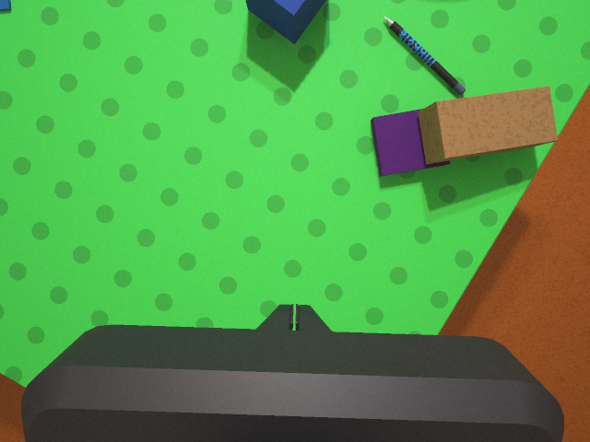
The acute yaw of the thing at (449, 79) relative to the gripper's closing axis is 42 degrees.
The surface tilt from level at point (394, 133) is 0 degrees.
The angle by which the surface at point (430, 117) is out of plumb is 9 degrees.
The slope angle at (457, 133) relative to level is 9 degrees.
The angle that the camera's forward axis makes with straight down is 2 degrees.
